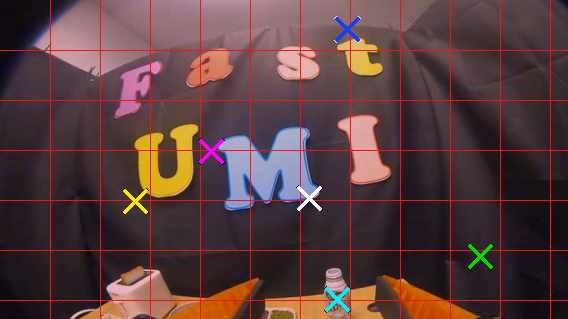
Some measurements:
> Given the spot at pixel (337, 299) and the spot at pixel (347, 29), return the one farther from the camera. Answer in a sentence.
Between the spot at pixel (337, 299) and the spot at pixel (347, 29), the more distant from the lens is the spot at pixel (347, 29).
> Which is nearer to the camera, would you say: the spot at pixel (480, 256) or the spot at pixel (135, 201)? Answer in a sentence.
Between the spot at pixel (480, 256) and the spot at pixel (135, 201), the lens is nearest to the spot at pixel (480, 256).
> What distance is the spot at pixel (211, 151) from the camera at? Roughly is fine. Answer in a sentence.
Measured from the camera, the spot at pixel (211, 151) is 825 millimetres away.
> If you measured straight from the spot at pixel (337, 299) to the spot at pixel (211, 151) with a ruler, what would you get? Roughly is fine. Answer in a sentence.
Taking depth into account, the spot at pixel (337, 299) and the spot at pixel (211, 151) are 687 millimetres apart.
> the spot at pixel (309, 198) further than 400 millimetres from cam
Yes
